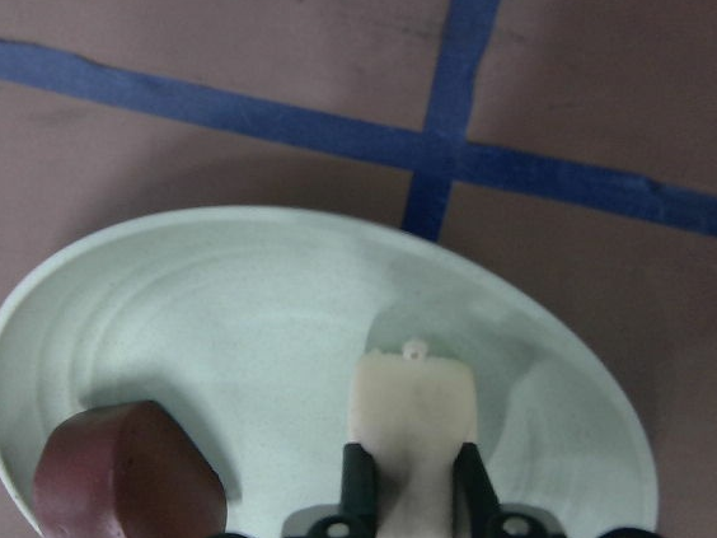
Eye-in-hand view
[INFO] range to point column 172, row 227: 132 millimeters
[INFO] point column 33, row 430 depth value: 192 millimeters
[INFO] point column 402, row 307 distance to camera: 159 millimeters
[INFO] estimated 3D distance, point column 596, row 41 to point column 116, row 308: 144 millimeters
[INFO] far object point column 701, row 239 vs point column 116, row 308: point column 116, row 308
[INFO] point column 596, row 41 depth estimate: 122 millimeters
